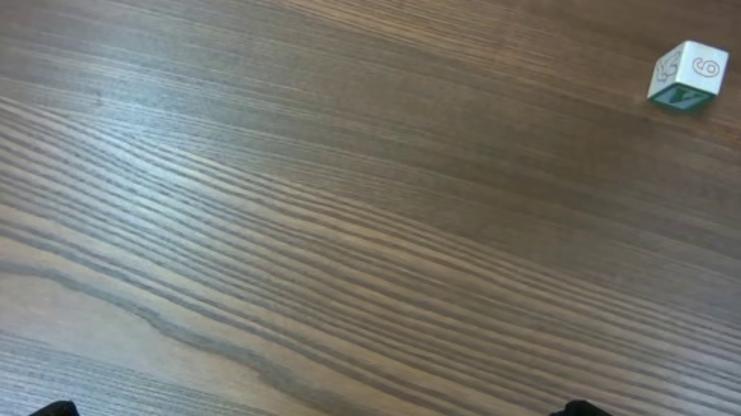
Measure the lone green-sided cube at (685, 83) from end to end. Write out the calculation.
True size ≈ 4.2 cm
Edges: (679, 109), (696, 43)
Size in the image = sqrt((696 - 679)^2 + (109 - 43)^2) = 68 px
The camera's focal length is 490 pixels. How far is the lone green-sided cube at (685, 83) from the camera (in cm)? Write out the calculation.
Depth = focal length * true size / size in the image = 490 * 4.2 / 68 = 30.3 cm
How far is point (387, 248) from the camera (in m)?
0.333
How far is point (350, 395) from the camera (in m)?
0.323
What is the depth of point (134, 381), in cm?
32.3
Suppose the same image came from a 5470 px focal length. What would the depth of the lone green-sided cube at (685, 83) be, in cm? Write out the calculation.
Depth = focal length * true size / size in the image = 5470 * 4.2 / 68 = 337.9 cm
